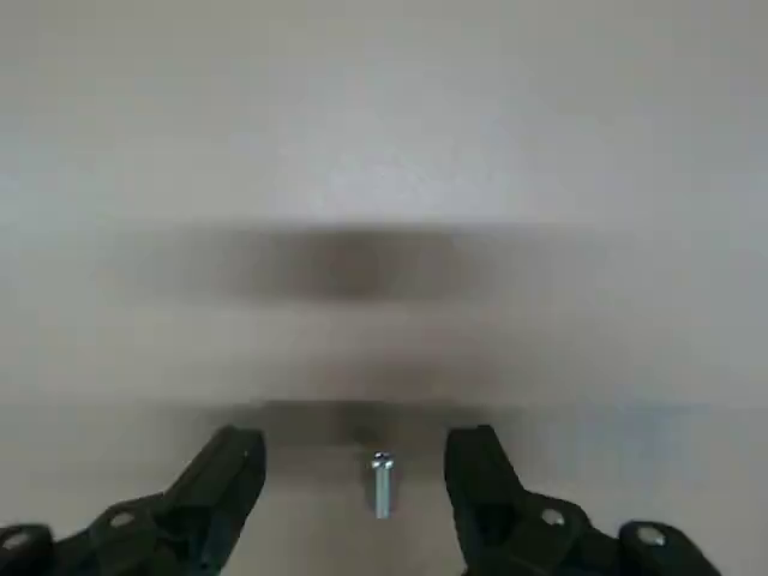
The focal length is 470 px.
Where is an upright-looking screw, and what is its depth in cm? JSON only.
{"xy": [382, 486], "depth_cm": 19.5}
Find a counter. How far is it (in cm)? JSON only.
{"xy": [361, 157], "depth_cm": 17.9}
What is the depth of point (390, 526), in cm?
19.9
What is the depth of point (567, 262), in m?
0.185
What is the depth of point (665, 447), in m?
0.195
